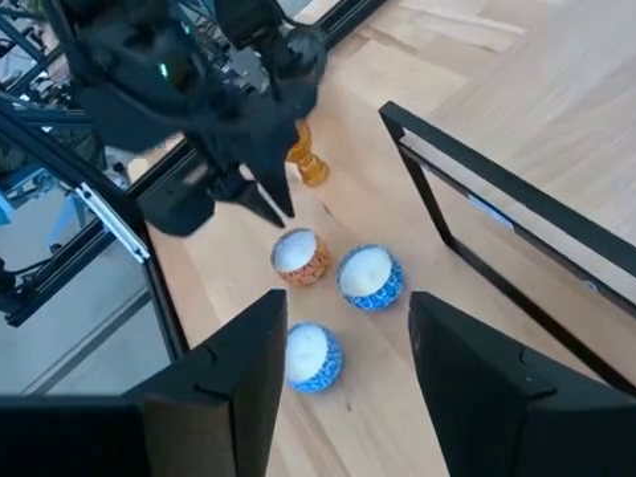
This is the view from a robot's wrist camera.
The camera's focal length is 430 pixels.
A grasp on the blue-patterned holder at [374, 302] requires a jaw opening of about 0.07m.
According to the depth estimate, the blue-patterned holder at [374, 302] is 0.40m from the camera.
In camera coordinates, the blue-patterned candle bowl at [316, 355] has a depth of 0.39m.
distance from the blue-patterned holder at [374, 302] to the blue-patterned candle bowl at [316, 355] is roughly 0.07m
